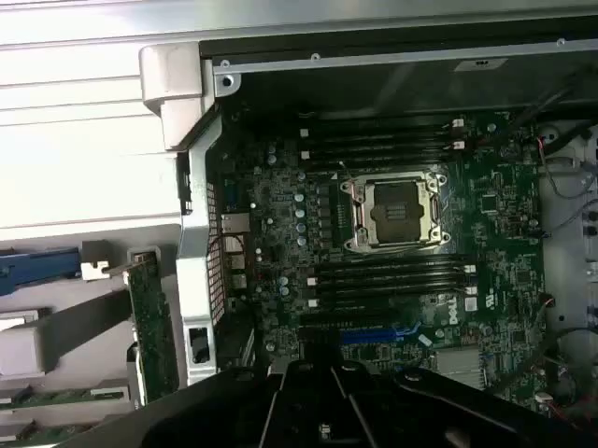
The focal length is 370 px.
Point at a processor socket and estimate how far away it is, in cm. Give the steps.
Location: (395, 210)
Endpoints: (352, 215), (439, 208)
Apparent size = √((439 - 352)² + (215 - 208)²) = 87 px
Actual size ≈ 8.4 cm
Distance = focal length · actual size / apparent size = 370 · 8.4 / 87 = 35.7 cm
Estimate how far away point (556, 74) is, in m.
0.264
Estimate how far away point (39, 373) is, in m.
0.231
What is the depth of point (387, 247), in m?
0.355
